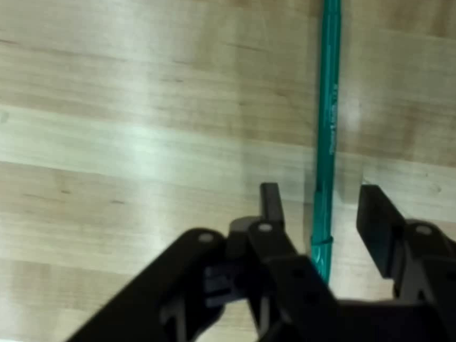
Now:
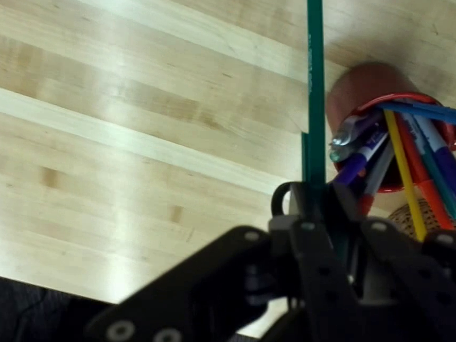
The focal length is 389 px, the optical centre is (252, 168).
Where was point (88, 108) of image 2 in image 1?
hidden
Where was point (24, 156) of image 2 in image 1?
out of view
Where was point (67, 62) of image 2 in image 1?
[94, 273]
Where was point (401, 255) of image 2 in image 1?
on the gripper
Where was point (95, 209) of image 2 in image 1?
out of view
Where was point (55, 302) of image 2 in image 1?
out of view
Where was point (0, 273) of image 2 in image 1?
out of view
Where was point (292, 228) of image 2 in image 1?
on the gripper
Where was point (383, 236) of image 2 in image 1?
on the gripper
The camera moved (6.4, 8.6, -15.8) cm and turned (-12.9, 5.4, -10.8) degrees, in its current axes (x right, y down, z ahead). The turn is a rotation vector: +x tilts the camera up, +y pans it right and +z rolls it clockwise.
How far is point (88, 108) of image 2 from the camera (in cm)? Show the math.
Same point in image 1: hidden, so can't triangulate
Estimated depth: about 37.5 cm
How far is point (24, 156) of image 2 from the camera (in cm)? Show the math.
Same point in image 1: out of view, so can't triangulate
Estimated depth: about 40.8 cm
